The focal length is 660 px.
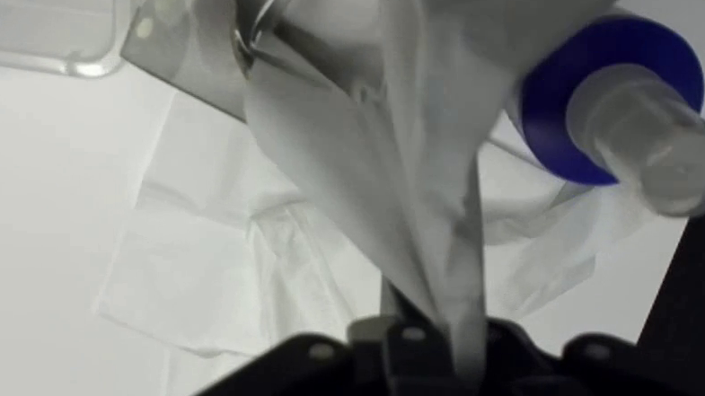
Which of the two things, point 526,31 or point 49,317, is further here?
point 49,317

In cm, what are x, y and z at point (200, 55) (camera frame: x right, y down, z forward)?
(-5.0, -4.7, 21.7)

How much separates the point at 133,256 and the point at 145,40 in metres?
0.20

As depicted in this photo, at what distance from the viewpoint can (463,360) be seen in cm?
12.1

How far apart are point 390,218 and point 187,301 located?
0.28 metres

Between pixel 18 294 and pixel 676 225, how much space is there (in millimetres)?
394

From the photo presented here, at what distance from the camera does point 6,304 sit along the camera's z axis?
0.41 metres

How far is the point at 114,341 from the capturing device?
417 millimetres

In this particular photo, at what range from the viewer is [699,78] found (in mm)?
202

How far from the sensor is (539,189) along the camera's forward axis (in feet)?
1.18

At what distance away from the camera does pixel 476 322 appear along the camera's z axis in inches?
5.00

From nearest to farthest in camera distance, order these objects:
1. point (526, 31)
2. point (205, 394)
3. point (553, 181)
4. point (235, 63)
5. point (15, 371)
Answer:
point (205, 394) → point (526, 31) → point (235, 63) → point (553, 181) → point (15, 371)

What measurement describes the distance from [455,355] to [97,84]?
0.29 m

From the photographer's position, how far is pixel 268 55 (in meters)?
0.21

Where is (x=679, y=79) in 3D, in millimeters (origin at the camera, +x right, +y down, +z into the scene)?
(93, -34, 201)

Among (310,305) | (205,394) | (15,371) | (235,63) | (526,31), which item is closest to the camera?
(205,394)

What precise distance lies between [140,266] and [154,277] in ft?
0.04

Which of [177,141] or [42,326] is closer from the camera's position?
[177,141]

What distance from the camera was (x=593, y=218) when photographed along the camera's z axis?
1.214 ft

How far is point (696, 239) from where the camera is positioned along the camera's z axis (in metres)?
1.26

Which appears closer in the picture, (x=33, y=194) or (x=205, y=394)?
(x=205, y=394)

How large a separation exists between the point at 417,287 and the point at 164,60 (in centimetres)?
12.9

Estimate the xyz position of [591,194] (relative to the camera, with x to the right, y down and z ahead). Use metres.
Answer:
(0.125, -0.001, 0.363)
